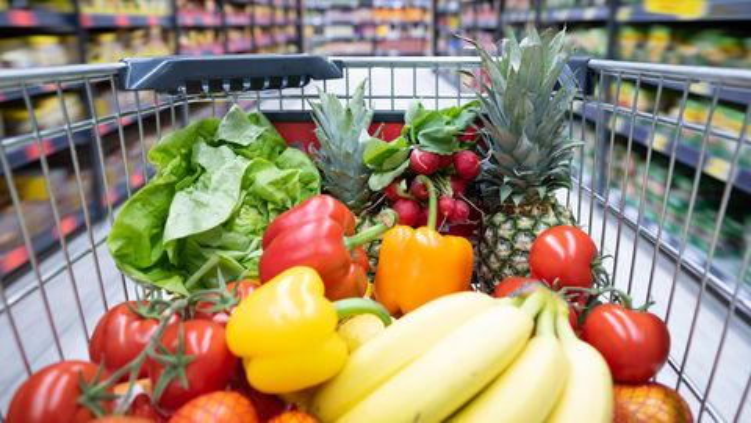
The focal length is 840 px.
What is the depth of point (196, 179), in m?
0.943
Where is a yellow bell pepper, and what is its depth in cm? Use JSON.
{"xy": [291, 332], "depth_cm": 62.7}
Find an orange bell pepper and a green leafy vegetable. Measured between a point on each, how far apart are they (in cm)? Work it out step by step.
Orange bell pepper: at (421, 263), depth ≈ 83.8 cm
Green leafy vegetable: at (210, 202), depth ≈ 88.9 cm
Gap across the image ≈ 23.0 cm
Depth gap = 88.9 − 83.8 = 5.1 cm
Straight-line distance = √(gap across the image² + depth gap²) = √(23.0² + 5.1²) = 23.6 cm
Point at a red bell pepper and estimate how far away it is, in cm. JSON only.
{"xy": [319, 245], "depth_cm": 73.3}
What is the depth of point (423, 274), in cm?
83.8
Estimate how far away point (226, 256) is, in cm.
87.2
